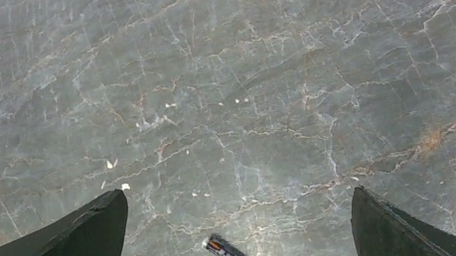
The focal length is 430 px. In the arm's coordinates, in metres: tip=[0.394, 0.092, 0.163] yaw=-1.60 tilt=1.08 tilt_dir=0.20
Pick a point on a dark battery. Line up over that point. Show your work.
Dark battery: pixel (216, 244)
Where the gripper would land: (328, 204)
Offset right in the image ~ -0.080 m
Offset up in the image ~ -0.027 m
Image right, in the arm's axes = (cos(yaw), sin(yaw)) = (cos(-1.60), sin(-1.60)) = (-0.029, -1.000)
Image up, in the arm's axes = (-sin(yaw), cos(yaw)) = (1.000, -0.029)
Move = offset right * image right + offset up * image up = -0.080 * (-0.029, -1.000) + (-0.027) * (1.000, -0.029) = (-0.025, 0.081) m
Goal = tip + move = (0.394, 0.092) + (-0.025, 0.081) = (0.369, 0.173) m
Length of the move = sqrt((-0.025)**2 + 0.081**2) = 0.085 m
Lined up before the move (within 0.02 m)? 0.085 >= 0.02, so no
